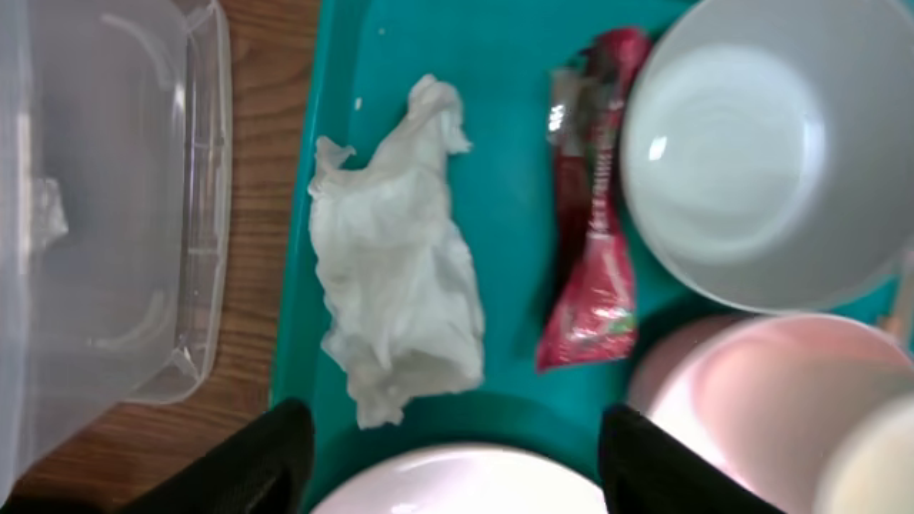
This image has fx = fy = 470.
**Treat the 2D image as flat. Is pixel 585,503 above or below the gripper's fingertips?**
below

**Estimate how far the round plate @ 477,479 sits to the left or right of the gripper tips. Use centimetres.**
1.0 centimeters to the right

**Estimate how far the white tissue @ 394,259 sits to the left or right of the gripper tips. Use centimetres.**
2.5 centimeters to the left

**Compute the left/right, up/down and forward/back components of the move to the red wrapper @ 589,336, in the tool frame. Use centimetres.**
5.7 centimeters to the right, then 4.5 centimeters down, then 9.3 centimeters forward

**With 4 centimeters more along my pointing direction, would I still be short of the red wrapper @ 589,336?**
yep

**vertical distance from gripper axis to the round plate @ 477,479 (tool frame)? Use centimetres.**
12.1 centimeters down

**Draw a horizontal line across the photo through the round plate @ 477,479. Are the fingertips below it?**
nope

